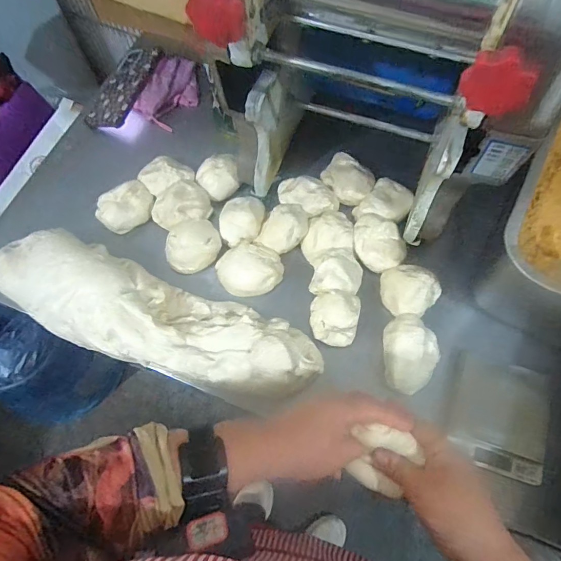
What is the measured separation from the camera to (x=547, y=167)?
502 millimetres

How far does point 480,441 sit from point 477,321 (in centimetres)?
15.6

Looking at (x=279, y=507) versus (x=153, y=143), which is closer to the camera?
(x=153, y=143)

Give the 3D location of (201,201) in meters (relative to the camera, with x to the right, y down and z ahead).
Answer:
(-0.112, -0.113, 0.578)

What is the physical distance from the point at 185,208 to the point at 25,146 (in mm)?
577

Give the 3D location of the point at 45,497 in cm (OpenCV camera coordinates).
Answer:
(-16.0, 14.8, 27.9)

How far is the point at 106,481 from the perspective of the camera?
29.6cm

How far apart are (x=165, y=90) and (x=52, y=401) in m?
0.857

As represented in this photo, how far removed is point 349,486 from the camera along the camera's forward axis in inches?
46.41

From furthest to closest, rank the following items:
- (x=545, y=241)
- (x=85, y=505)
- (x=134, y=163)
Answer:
(x=134, y=163) > (x=545, y=241) > (x=85, y=505)

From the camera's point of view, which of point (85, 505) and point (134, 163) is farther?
point (134, 163)

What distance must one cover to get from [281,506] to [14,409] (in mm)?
743

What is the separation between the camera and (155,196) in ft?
1.939

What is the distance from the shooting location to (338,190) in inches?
22.54

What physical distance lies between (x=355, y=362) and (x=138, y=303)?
27.7 centimetres

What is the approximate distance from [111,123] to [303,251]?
379 mm

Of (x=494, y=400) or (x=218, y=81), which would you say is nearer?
(x=218, y=81)

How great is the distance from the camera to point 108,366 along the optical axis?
1202mm

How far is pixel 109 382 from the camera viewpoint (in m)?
1.233

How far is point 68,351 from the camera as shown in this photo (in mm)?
1042

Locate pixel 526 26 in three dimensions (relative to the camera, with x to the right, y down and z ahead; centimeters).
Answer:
(15.8, -16.2, 25.8)

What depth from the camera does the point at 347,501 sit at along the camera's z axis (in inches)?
45.96

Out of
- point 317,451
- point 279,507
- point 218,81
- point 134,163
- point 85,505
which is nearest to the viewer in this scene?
point 85,505
